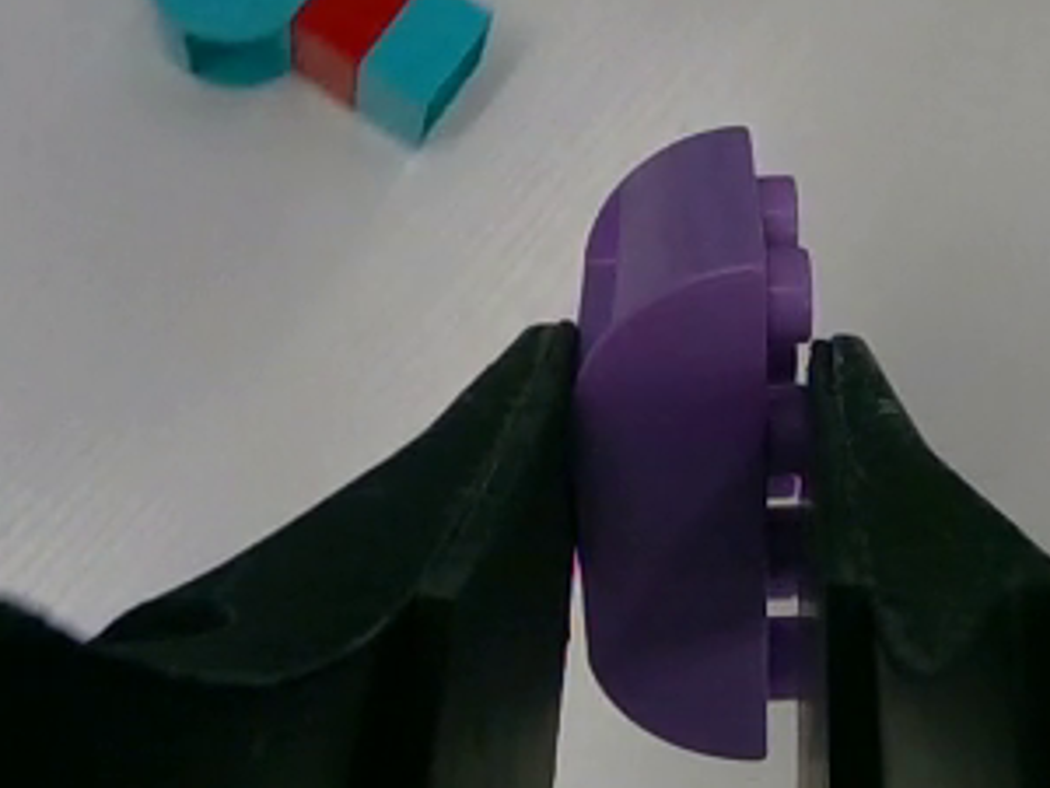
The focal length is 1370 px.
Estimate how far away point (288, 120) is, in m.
0.349
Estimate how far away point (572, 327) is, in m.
0.148
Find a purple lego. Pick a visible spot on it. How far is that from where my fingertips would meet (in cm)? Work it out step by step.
Where the fingertips would meet: at (674, 366), depth ≈ 14.9 cm
Purple lego: at (694, 260), depth ≈ 12.5 cm
Ahead = object depth - fingertip depth = 12.5 - 14.9 = -2.4 cm
Right of the fingertips ≈ 0.3 cm
Down from the fingertips ≈ -1.2 cm
Total distance = sqrt(ahead^2 + right^2 + down^2) = sqrt((-2.4)^2 + 0.3^2 + (-1.2)^2) = 2.7 cm
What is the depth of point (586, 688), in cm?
33.1
